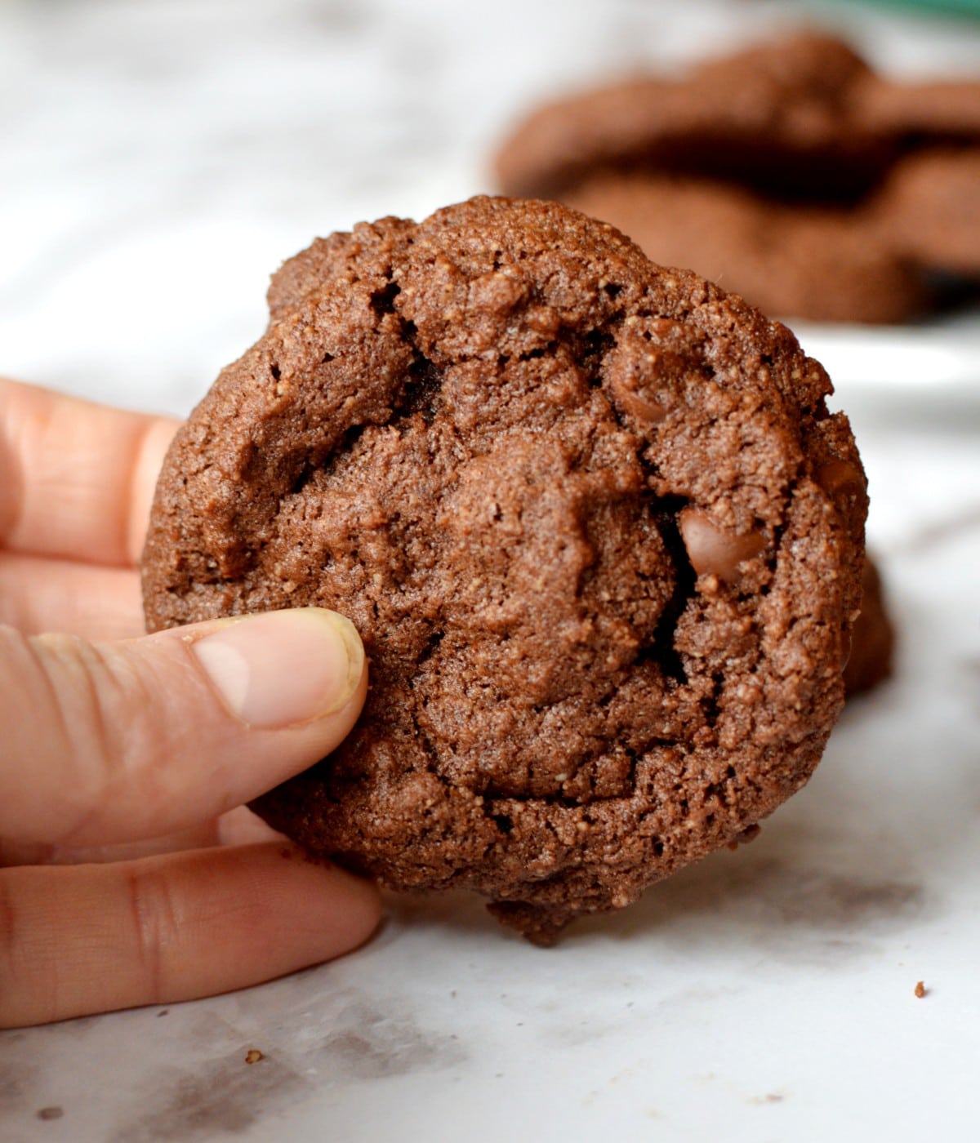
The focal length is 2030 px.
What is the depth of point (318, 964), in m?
0.21
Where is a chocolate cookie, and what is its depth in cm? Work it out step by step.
Location: (526, 552)
Edge pixels: (320, 243), (720, 843)
Size in pixels = √((720 − 320)² + (843 − 243)²) = 721 px
Physical size ≈ 7.0 cm
Distance from the camera = focal length × physical size / size in pixels = 2030 × 7.0 / 721 = 19.7 cm
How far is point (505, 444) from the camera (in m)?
0.19
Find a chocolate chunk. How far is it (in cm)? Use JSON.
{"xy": [717, 545], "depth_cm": 19.2}
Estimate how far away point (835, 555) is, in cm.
19.0
